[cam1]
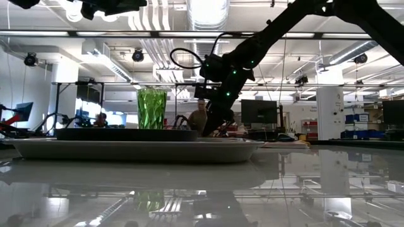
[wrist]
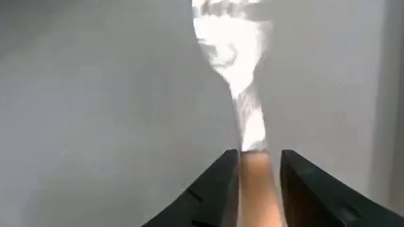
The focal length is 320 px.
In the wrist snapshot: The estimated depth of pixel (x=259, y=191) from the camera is 10.7cm.
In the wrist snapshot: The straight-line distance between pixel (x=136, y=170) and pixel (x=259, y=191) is 5.3cm.
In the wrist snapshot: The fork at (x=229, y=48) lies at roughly 14.0cm from the camera.
